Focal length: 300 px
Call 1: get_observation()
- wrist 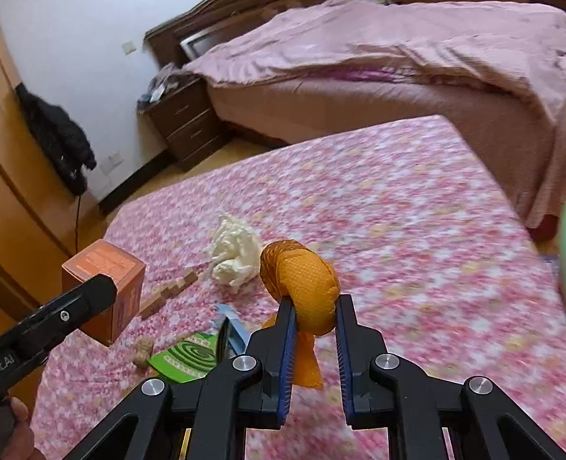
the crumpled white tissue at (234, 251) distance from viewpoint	25.2 cm.
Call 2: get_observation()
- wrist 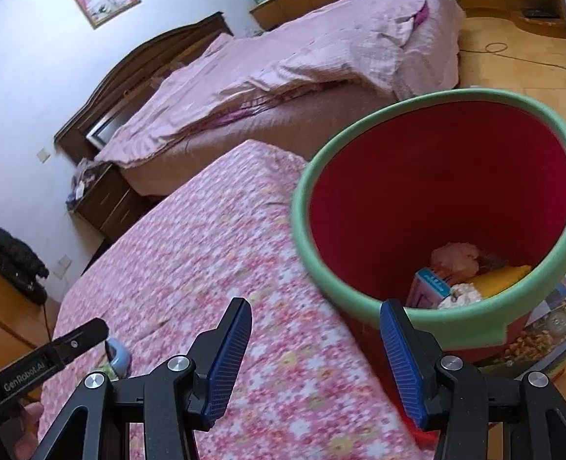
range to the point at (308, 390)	16.5 cm.
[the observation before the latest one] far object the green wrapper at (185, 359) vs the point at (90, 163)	The point at (90, 163).
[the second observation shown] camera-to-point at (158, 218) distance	47.6 cm.
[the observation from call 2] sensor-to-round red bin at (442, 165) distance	30.4 cm.
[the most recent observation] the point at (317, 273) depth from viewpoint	20.7 cm.
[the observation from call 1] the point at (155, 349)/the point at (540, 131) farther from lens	The point at (540, 131).
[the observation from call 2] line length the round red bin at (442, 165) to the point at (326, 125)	51.4 cm.
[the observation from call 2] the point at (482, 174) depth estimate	28.0 cm.
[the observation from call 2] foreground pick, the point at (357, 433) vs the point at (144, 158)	The point at (357, 433).
